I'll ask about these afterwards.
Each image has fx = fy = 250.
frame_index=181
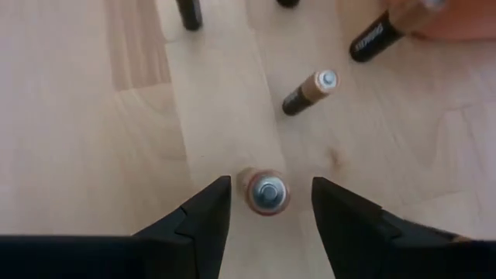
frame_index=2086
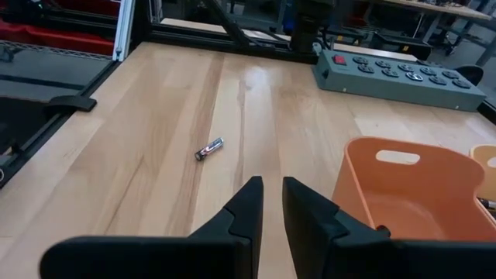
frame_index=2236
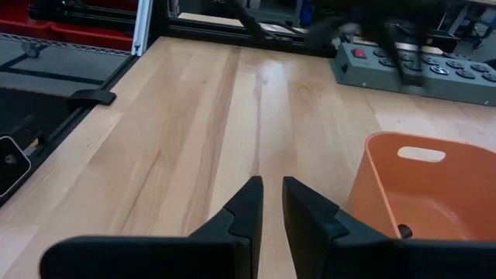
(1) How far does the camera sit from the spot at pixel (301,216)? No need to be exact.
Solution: 8 cm
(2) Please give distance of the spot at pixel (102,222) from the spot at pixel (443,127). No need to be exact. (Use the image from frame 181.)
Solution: 18 cm
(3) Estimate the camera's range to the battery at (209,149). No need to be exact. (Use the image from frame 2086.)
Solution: 31 cm
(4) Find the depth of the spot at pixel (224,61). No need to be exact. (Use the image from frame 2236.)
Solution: 49 cm
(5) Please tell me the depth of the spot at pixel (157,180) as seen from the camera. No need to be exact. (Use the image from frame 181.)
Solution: 12 cm
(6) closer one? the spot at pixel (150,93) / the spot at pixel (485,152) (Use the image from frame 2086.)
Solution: the spot at pixel (485,152)
